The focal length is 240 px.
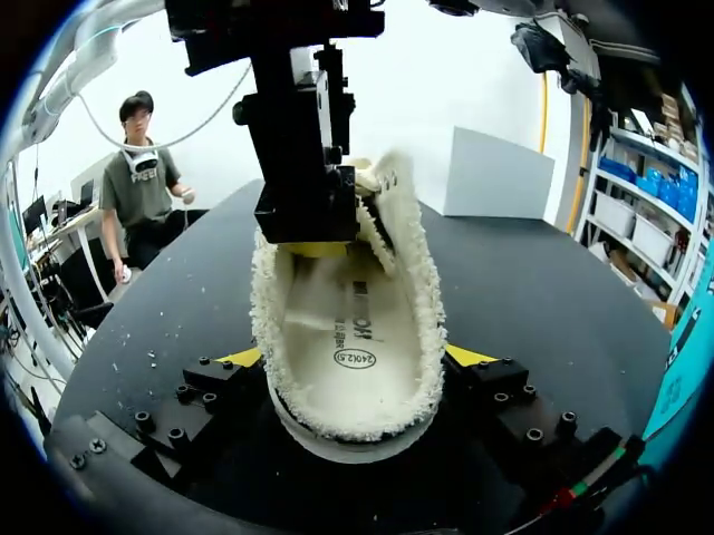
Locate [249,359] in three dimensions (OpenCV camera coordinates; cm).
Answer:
(-4.8, 4.2, 9.0)

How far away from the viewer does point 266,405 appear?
9.3 centimetres

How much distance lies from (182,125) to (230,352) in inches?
66.82

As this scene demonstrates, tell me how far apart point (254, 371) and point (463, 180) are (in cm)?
35.6

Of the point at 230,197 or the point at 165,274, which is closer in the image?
the point at 165,274

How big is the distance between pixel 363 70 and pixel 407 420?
5.008 ft

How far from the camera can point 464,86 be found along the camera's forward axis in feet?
3.535

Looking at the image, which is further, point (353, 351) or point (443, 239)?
point (443, 239)

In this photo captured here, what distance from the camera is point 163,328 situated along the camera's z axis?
0.125m

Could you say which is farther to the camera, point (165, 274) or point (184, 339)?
point (165, 274)

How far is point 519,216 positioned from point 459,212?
0.161 metres

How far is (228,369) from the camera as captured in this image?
0.072 metres

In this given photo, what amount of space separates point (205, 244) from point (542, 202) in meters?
0.601

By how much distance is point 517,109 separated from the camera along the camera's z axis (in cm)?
113.1

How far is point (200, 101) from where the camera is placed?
95.6 cm

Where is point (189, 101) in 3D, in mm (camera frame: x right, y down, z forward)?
(-1088, -1047, 936)

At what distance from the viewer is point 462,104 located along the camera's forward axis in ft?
3.767

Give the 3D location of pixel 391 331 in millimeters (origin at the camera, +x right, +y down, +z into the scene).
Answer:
(15, 32, 108)

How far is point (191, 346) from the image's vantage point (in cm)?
11.8

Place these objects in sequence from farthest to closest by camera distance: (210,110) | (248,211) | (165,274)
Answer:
(210,110), (248,211), (165,274)

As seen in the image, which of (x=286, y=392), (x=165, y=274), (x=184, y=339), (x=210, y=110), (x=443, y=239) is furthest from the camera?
(x=210, y=110)

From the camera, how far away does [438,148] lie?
1.053 ft

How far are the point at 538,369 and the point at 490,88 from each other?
1755 mm
